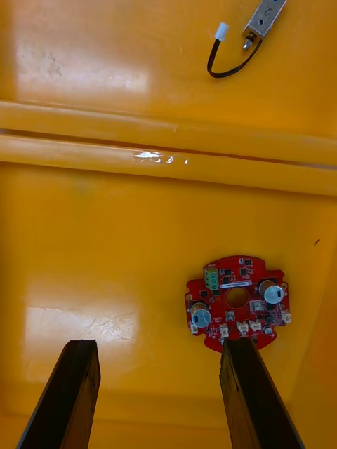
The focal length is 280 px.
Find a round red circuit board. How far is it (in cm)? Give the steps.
Pixel: (233, 297)
Edge pixels: (186, 307), (288, 298)
Apparent size = √((288 - 186)² + (307 - 298)²) = 102 px
Real size ≈ 9.1 cm
Distance from the camera = focal length · real size / apparent size = 280 · 9.1 / 102 = 25.0 cm
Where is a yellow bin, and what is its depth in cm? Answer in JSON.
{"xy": [117, 159], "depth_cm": 15.6}
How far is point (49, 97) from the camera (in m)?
0.207
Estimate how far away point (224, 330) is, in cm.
24.1
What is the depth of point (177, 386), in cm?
27.9
